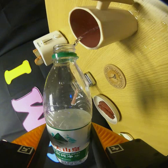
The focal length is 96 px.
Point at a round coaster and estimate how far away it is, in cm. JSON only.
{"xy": [114, 76], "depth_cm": 27.6}
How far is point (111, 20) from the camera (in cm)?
7.3
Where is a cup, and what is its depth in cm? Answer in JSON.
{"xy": [102, 25], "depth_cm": 7.3}
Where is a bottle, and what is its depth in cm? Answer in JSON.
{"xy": [67, 105], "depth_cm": 10.0}
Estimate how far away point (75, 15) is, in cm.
9.9
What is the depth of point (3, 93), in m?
0.734
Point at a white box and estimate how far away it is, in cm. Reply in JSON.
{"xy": [48, 46], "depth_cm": 41.4}
